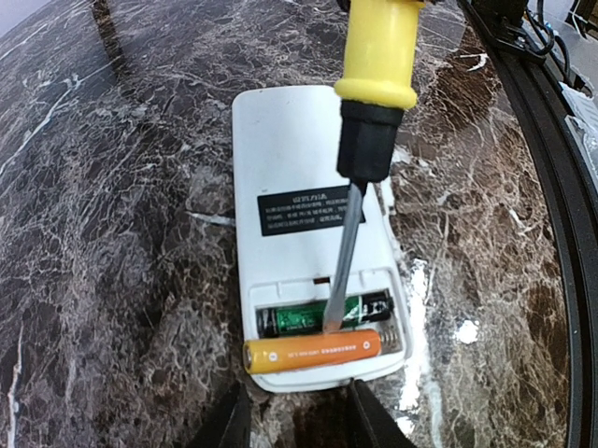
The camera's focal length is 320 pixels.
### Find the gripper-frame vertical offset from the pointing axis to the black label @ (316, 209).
1.8 in up.

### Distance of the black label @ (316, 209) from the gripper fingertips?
2.5 in.

